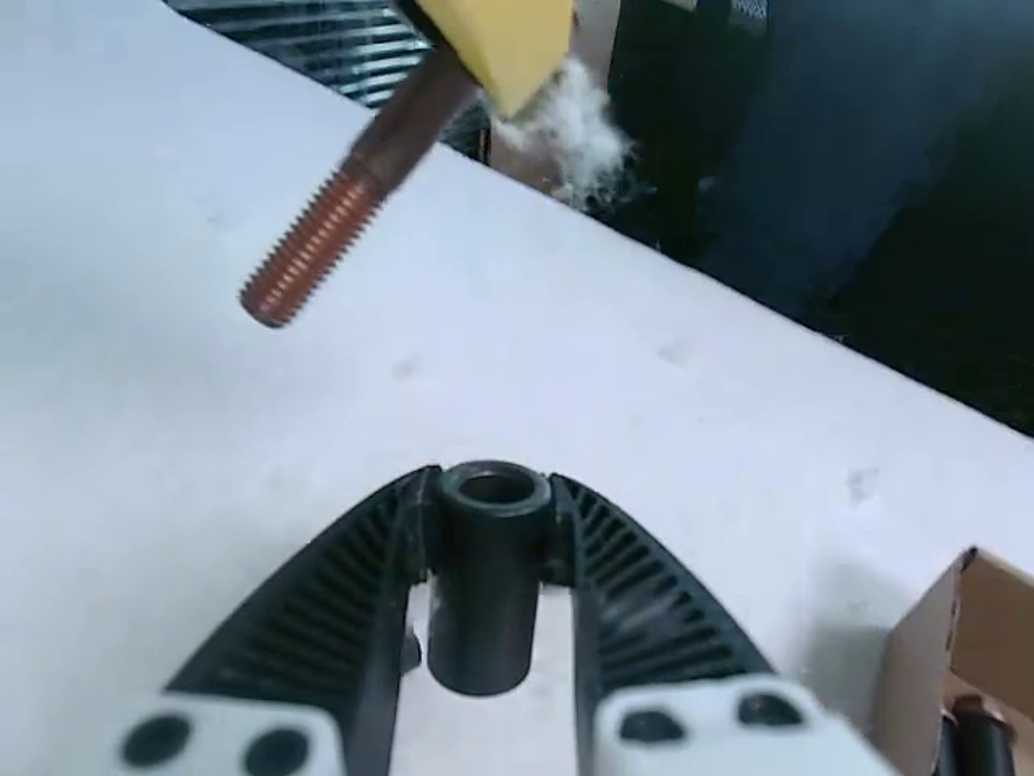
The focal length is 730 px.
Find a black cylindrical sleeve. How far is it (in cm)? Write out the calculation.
Location: (487, 600)
Edges: (480, 694), (499, 463)
Apparent span = sqrt((499 - 480)**2 + (694 - 463)**2) = 232 px
True span ~ 4.3 cm
Distance from the camera = focal length * true span / apparent span = 730 * 4.3 / 232 = 13.5 cm
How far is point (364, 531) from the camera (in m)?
0.12
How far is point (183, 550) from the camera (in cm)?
24.2
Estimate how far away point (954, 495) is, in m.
0.36
